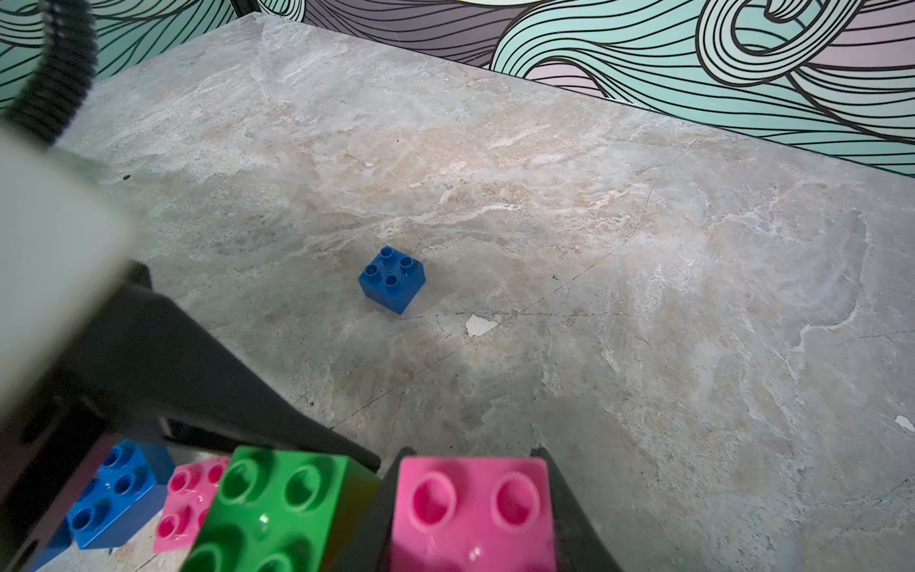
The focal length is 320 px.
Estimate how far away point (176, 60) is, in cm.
42.6
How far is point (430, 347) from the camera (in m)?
0.208
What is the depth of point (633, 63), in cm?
37.4
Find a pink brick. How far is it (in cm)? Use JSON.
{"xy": [472, 509], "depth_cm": 6.5}
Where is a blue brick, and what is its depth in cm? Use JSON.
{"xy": [392, 279], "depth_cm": 21.3}
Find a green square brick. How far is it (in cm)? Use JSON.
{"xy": [290, 503], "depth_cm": 7.5}
